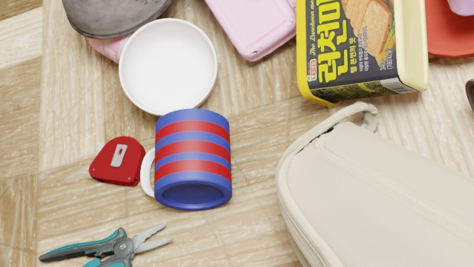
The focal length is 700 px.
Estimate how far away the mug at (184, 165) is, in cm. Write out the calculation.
Opposite edges: (190, 108), (190, 210)
True span ≈ 10.2 cm
Apparent span = 210 - 108 = 102 px
Distance from the camera = focal length · true span / apparent span = 700 · 10.2 / 102 = 70.0 cm
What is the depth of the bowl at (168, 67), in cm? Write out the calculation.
Opposite edges: (117, 67), (217, 67)
True span ≈ 10.8 cm
Apparent span = 217 - 117 = 100 px
Distance from the camera = focal length · true span / apparent span = 700 · 10.8 / 100 = 75.6 cm
